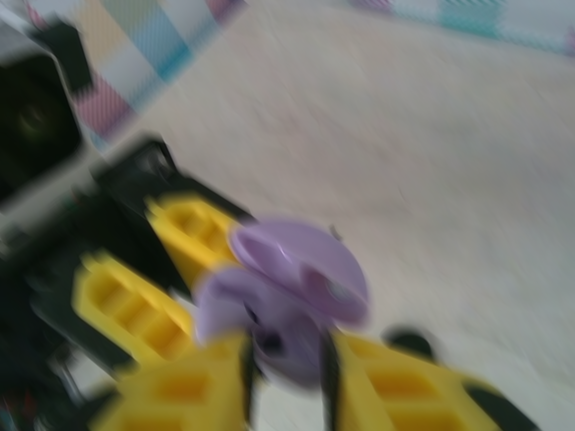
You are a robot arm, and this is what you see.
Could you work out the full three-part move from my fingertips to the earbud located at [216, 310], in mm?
20 mm left, 7 mm up, 7 mm forward

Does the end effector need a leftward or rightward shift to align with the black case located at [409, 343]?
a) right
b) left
a) right

